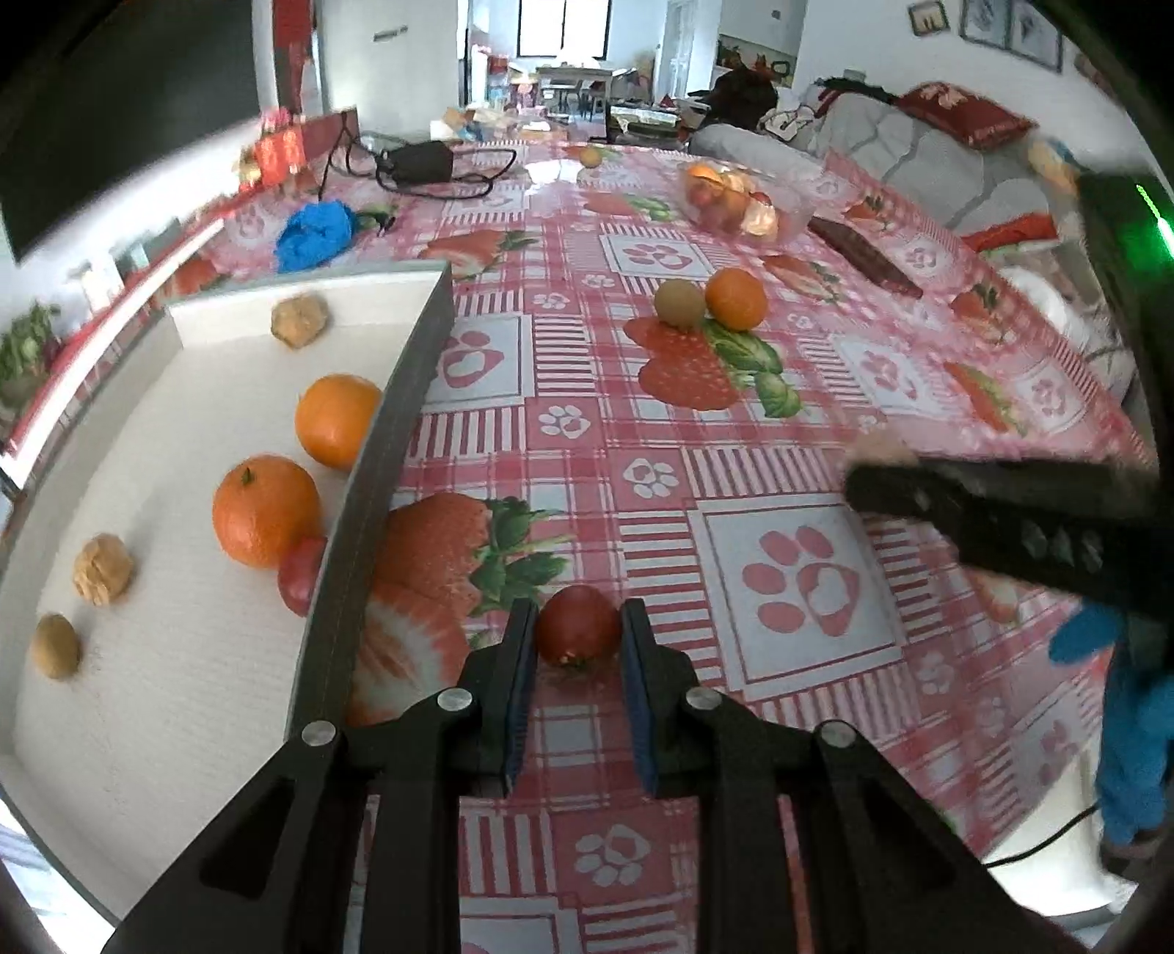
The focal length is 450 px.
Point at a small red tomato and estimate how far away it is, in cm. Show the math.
Pixel: (578, 626)
Edge pixels: (578, 584), (578, 667)
Apparent size = 667 − 584 = 83 px
True size ≈ 2.2 cm
Distance = focal length × true size / apparent size = 450 × 2.2 / 83 = 11.9 cm
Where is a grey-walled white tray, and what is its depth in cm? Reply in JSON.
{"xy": [382, 456], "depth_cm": 13.4}
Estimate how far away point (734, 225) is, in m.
0.30
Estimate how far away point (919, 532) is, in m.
0.16
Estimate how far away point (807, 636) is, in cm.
12.9
